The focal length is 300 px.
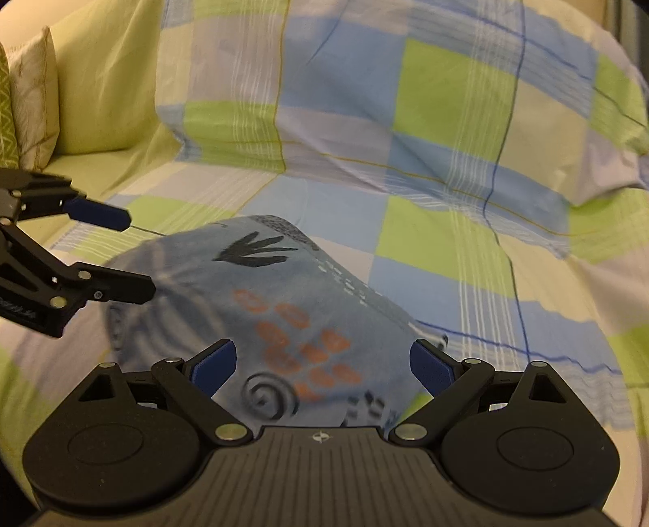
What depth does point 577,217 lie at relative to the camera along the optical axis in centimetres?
36.2

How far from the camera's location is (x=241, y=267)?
181mm

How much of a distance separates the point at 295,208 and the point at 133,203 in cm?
22.6

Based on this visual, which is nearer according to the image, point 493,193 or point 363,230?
point 363,230

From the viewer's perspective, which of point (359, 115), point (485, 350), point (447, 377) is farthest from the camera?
point (359, 115)

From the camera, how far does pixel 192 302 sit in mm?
165

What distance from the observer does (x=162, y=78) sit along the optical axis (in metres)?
0.363

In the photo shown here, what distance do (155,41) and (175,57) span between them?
0.094m

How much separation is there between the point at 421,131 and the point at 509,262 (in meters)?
0.209

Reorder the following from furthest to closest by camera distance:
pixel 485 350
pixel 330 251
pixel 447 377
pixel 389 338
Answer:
pixel 330 251, pixel 485 350, pixel 389 338, pixel 447 377

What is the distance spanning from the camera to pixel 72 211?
0.513 feet

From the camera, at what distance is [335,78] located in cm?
33.8

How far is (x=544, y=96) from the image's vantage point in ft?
0.956

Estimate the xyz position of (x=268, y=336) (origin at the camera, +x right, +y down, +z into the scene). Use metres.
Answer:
(-0.032, 0.035, 0.173)

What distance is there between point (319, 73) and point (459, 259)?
0.296m

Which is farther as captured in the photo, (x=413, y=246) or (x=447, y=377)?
(x=413, y=246)

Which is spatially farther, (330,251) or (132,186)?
(132,186)

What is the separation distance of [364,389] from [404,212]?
0.270 metres

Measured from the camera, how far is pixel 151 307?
161mm

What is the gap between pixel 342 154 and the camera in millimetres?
406

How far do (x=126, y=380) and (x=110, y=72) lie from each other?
2.120 feet

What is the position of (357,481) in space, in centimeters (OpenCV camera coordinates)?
(0.6, 3.6, 4.4)

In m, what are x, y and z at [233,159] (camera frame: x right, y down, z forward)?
(-0.144, -0.185, 0.443)
